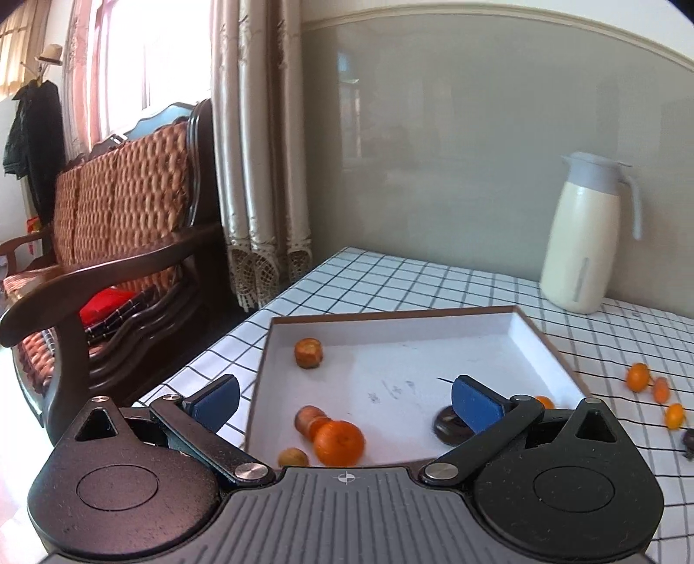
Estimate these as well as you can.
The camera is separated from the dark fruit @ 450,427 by 25.9 cm.
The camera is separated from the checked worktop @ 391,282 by 56.9 cm.
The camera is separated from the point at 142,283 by 79.5 cm.
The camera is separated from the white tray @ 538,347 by 34.5 cm.
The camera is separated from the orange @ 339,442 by 24.0 cm.
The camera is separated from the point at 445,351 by 38.9 cm.
